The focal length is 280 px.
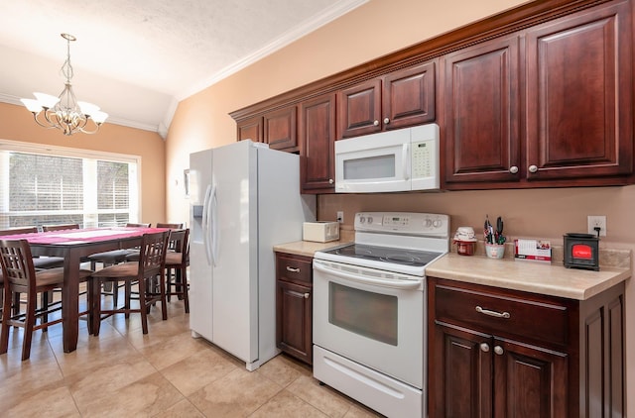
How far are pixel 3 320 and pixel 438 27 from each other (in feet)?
13.7

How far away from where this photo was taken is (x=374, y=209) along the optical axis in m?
2.46

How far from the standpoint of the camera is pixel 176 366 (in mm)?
2199

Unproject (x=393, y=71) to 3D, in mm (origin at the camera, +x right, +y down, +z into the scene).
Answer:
(538, -974, 1993)

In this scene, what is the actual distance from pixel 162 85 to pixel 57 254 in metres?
3.12

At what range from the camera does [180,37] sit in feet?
10.3

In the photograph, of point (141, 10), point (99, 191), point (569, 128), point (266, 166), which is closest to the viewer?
point (569, 128)

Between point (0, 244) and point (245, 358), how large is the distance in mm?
2230

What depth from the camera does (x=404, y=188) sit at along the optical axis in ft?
6.07

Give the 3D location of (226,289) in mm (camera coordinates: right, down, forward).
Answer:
(-741, 660, 2295)

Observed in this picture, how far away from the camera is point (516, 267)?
1.51 m

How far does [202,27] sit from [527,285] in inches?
140

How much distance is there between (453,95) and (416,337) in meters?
1.45

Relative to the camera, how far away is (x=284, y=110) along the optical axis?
106 inches

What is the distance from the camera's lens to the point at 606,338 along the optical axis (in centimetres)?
136

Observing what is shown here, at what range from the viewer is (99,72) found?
158 inches

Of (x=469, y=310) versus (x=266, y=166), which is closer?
(x=469, y=310)

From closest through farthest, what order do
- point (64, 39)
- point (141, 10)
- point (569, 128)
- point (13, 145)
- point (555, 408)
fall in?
point (555, 408)
point (569, 128)
point (141, 10)
point (64, 39)
point (13, 145)

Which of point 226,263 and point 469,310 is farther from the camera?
point 226,263

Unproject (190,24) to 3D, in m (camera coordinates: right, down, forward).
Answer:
(-1.32, -1.91, 2.90)

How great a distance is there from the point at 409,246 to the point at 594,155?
3.76 ft

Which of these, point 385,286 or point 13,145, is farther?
point 13,145

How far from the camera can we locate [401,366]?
1579 mm
